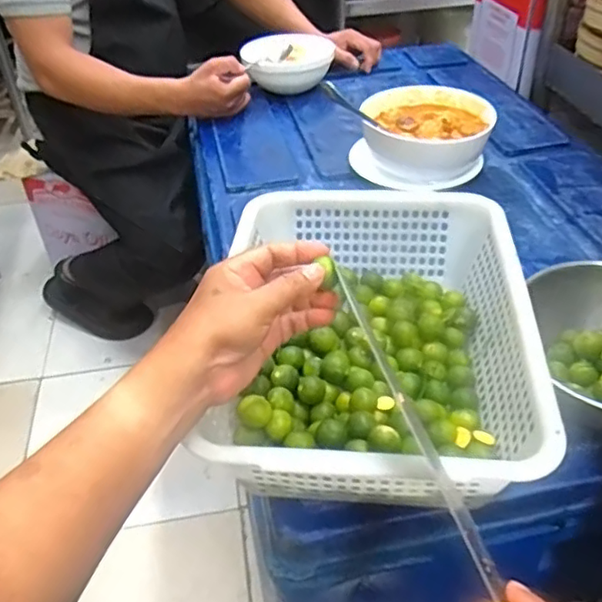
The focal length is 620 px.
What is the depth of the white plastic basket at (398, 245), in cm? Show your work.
Edge pixels: (186, 440), (566, 440)
Physical span ~ 34.3 cm
Apparent span = 566 - 186 = 380 px
Depth = focal length * physical span / apparent span = 620 * 34.3 / 380 = 56.0 cm
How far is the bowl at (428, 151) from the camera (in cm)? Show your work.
Edge pixels: (361, 125), (495, 125)
Physical span ~ 19.7 cm
Apparent span = 495 - 361 = 134 px
Depth = focal length * physical span / apparent span = 620 * 19.7 / 134 = 91.1 cm
